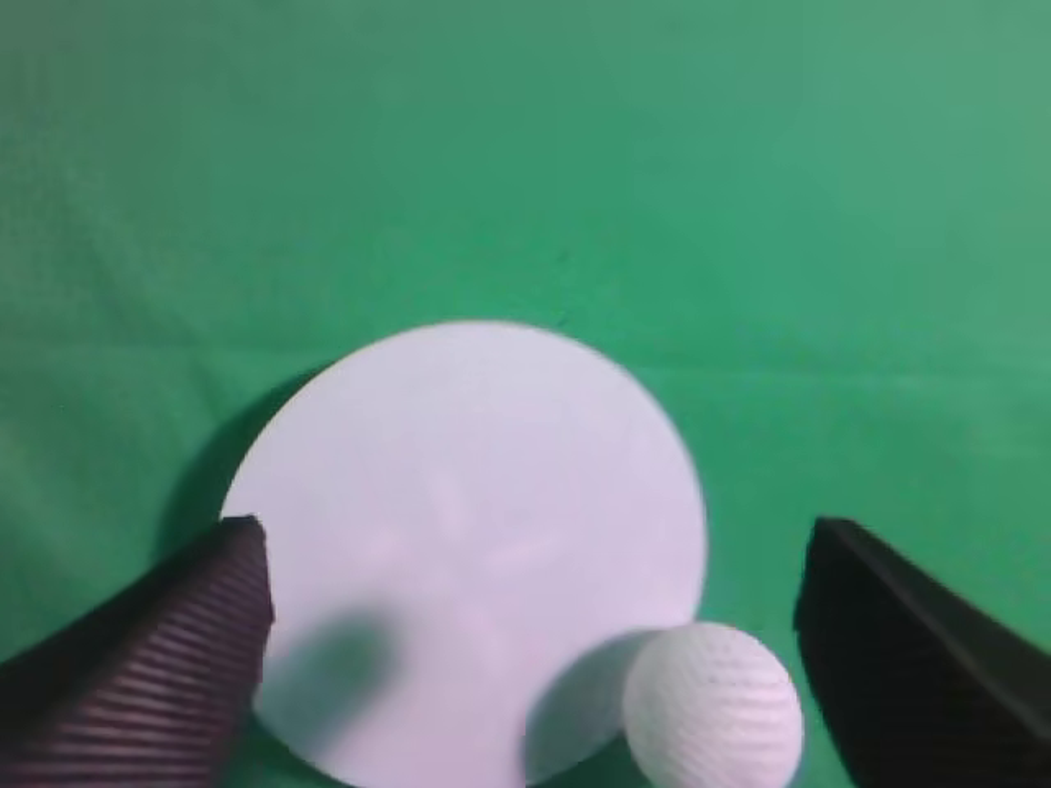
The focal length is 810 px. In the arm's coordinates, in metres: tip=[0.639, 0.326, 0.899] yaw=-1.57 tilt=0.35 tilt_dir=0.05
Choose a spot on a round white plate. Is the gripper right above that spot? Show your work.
Round white plate: pixel (468, 542)
Going straight down, the gripper lands at: (542, 490)
Offset right in the image ≈ -0.017 m
Offset up in the image ≈ -0.013 m
Image right, in the arm's axes = (cos(yaw), sin(yaw)) = (cos(-1.57), sin(-1.57)) = (0.001, -1.000)
Image up, in the arm's axes = (-sin(yaw), cos(yaw)) = (1.000, 0.001)
Move = offset right * image right + offset up * image up = -0.017 * (0.001, -1.000) + (-0.013) * (1.000, 0.001) = (-0.013, 0.017) m
New position = tip + move = (0.639, 0.326) + (-0.013, 0.017) = (0.626, 0.343) m
Distance to move = sqrt((-0.013)^2 + 0.017^2) = 0.021 m
Lined up (within 0.02 m)? 0.021 >= 0.02, so no
